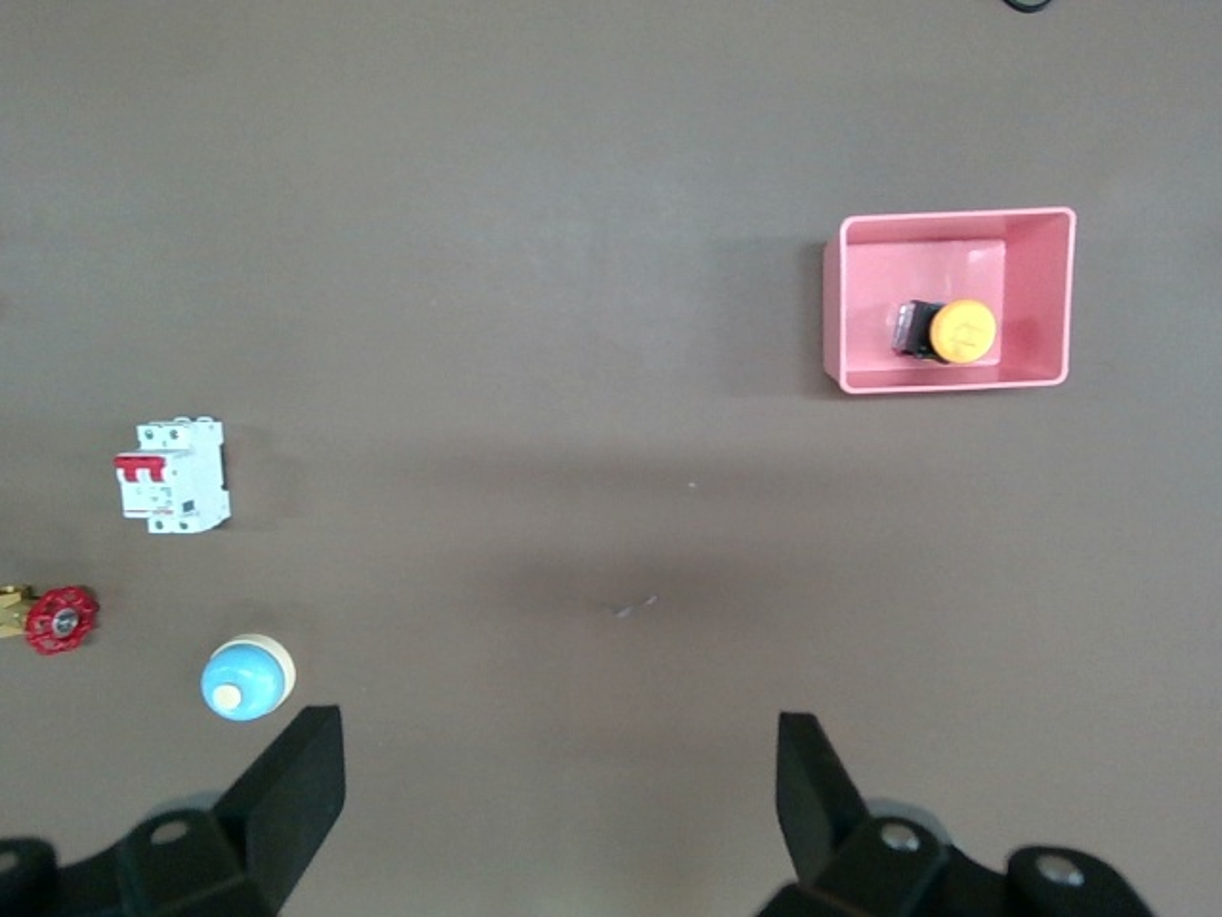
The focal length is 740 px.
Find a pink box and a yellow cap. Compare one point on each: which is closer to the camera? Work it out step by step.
Pink box: pixel (1007, 258), depth ~ 51.6 cm
Yellow cap: pixel (965, 325), depth ~ 44.8 cm
Depths: 44.8 < 51.6
Closer to the camera: yellow cap
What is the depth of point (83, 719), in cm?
58.9
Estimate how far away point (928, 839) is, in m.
0.104
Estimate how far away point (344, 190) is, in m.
0.519
